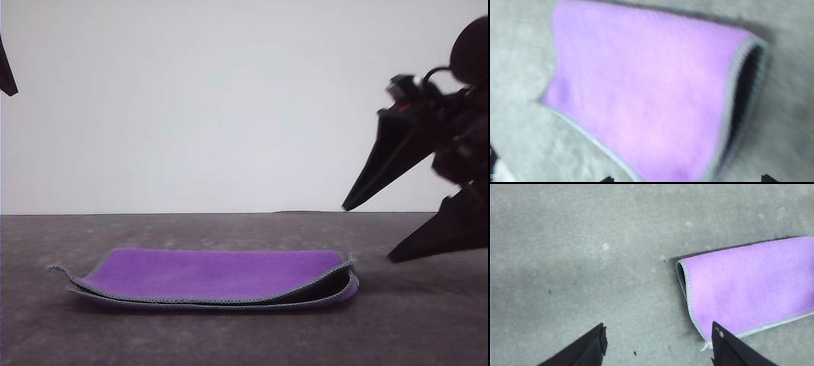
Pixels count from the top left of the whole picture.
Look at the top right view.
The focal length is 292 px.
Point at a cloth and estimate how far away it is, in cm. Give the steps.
Location: (643, 110)
Edge pixels: (630, 175), (665, 12)
Size in the image = sqrt((665 - 630)^2 + (175 - 12)^2) = 167 px
Real size: about 11.9 cm
Depth = focal length * real size / size in the image = 292 * 11.9 / 167 = 20.8 cm
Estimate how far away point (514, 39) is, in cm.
44.2
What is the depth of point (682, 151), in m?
0.188
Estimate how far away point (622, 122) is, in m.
0.236
